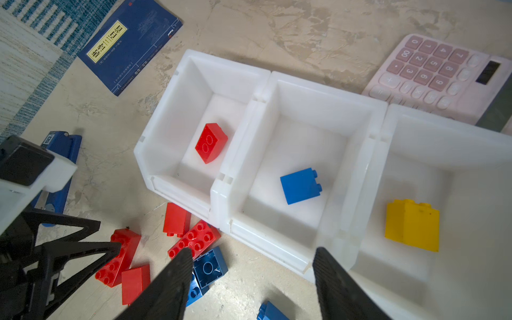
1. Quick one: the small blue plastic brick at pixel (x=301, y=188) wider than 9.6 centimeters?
No
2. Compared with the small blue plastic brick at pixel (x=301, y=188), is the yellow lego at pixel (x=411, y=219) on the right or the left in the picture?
right
